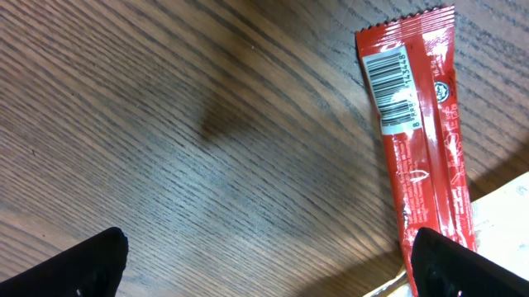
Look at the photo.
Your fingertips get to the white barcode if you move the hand 4.9 centimetres right, 5.2 centimetres up and 3.5 centimetres forward.
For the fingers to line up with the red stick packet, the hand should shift 5.4 centimetres right.
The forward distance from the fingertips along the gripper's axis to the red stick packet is 3.7 centimetres.
